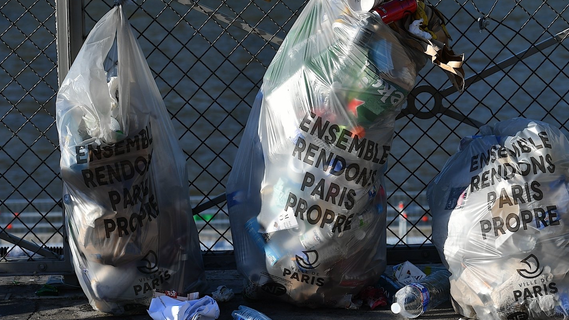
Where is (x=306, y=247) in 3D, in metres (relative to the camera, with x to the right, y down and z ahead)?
(0.08, 0.30, 5.33)

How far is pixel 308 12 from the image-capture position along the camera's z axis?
5453 mm

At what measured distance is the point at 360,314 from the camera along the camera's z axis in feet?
18.4

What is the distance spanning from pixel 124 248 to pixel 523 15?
98.4 feet

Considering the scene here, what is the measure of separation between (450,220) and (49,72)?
208 centimetres

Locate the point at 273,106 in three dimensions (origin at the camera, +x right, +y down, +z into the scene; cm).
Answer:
(-4, -19, 545)

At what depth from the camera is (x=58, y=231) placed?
239 inches

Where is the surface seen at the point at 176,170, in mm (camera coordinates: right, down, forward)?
(-393, 38, 5667)

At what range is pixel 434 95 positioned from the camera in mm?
5990

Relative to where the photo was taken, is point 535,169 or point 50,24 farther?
point 50,24

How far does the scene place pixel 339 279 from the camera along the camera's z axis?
18.1ft

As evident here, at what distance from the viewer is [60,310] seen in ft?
18.5

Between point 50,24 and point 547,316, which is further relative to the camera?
point 50,24

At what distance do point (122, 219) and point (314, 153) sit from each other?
2.26ft

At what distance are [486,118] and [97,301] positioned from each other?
62.2 ft

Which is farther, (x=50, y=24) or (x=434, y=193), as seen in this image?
(x=50, y=24)

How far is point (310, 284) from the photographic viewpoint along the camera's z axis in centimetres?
547

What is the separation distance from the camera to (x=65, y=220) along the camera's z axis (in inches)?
226

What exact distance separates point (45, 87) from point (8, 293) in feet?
69.8

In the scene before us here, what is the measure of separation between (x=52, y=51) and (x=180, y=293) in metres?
21.1

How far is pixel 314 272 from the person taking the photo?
5.40m
